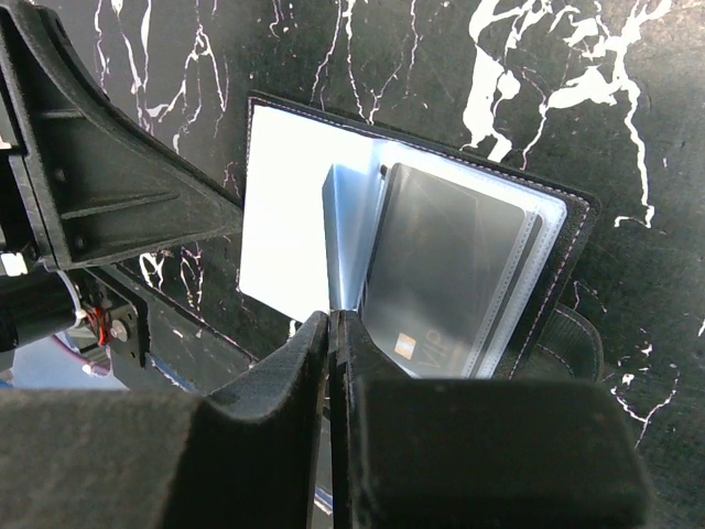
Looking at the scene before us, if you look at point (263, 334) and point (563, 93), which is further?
point (263, 334)

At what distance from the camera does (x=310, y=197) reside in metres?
0.191

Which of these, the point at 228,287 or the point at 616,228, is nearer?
the point at 616,228

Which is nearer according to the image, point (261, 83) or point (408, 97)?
point (408, 97)

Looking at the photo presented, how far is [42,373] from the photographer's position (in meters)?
0.537

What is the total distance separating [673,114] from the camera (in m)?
0.124

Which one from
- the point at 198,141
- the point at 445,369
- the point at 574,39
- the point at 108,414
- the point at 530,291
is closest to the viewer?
the point at 108,414

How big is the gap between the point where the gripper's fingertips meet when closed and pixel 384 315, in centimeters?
4.6

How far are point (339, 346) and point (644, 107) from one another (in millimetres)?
114

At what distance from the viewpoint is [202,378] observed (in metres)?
0.327

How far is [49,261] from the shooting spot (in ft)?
0.597

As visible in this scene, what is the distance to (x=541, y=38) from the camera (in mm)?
136

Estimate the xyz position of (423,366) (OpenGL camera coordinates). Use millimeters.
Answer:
(30, -42, -187)

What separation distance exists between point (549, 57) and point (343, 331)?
0.355 ft

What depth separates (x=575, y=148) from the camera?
141mm

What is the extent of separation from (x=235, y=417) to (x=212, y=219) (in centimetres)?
18.4

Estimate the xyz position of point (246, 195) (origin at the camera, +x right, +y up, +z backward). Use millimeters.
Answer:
(-58, 39, -234)

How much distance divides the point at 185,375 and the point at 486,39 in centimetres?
30.8

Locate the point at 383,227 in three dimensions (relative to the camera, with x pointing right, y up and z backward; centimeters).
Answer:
(1.2, 1.7, -17.7)

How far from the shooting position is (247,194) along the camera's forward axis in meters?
0.212

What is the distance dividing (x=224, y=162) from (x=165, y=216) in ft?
0.163

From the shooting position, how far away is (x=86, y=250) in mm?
191

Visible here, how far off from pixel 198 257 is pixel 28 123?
0.417 ft

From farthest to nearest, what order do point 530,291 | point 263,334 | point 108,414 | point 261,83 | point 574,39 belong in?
point 263,334 → point 261,83 → point 530,291 → point 574,39 → point 108,414

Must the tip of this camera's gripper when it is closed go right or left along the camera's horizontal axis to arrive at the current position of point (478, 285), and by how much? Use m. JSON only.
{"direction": "right", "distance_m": 0.055}

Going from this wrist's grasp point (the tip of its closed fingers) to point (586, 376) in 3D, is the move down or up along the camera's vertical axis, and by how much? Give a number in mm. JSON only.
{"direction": "down", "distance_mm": 24}

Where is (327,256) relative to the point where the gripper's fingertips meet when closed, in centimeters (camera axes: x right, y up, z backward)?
(-0.3, 2.2, -3.6)
